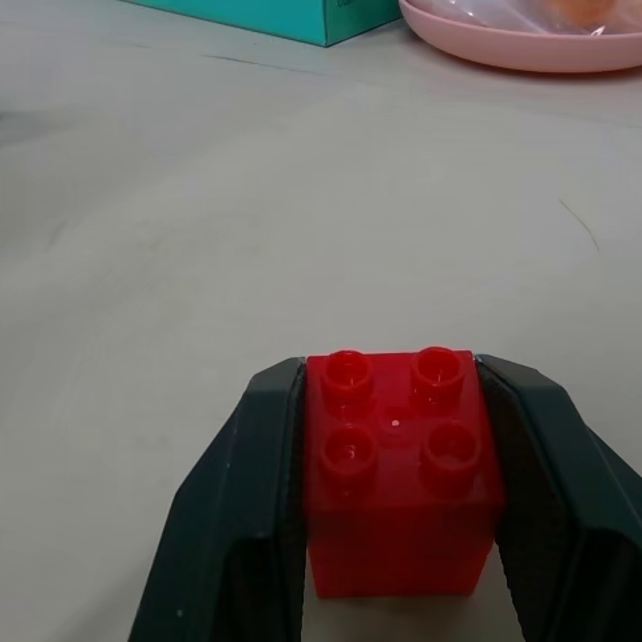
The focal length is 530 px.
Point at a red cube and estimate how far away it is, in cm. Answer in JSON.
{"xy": [403, 467], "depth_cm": 7.5}
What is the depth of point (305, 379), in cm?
8.8
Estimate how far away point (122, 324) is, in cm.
14.9
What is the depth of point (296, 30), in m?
0.348
